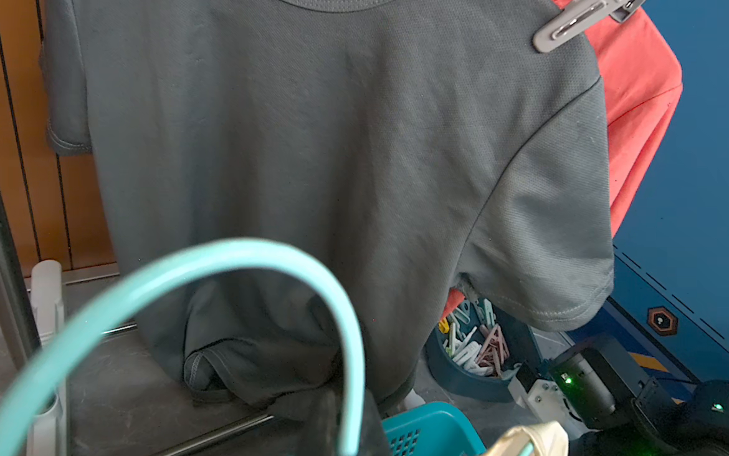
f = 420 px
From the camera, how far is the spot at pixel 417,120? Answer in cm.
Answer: Close to 27.7 centimetres.
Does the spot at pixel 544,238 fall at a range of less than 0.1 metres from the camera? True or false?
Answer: False.
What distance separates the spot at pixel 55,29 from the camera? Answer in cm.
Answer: 31.0 centimetres.
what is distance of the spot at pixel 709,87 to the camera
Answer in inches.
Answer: Maybe 24.2 inches.
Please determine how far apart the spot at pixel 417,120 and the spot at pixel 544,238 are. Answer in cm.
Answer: ~11.7 centimetres
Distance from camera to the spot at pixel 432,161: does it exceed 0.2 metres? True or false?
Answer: True.
